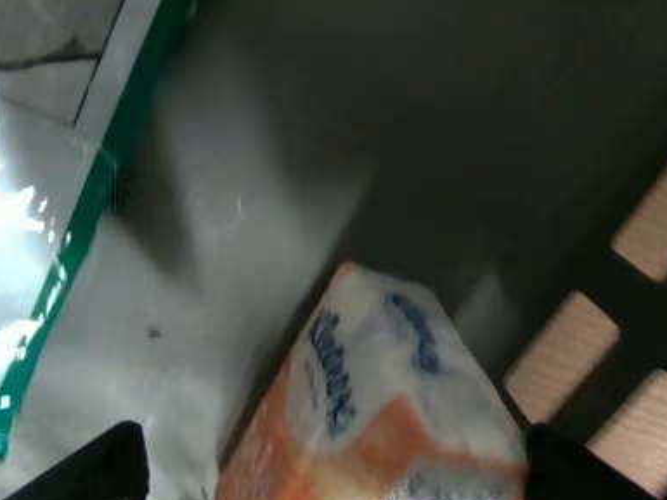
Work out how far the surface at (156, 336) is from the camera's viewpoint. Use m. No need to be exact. Approx. 0.12 m.
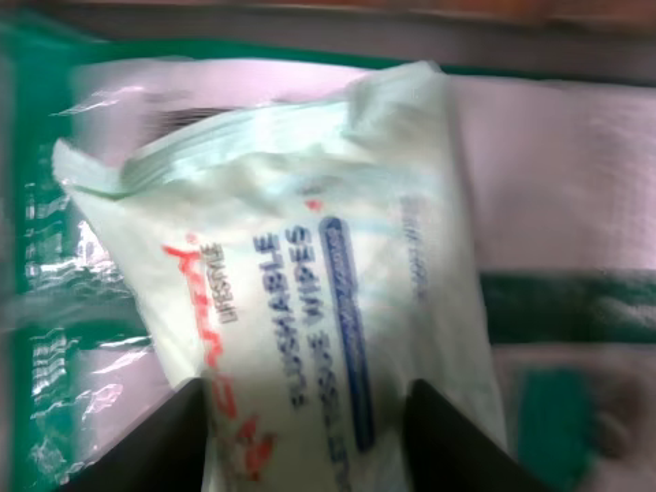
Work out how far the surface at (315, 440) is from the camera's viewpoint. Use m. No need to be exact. Approx. 0.09 m.
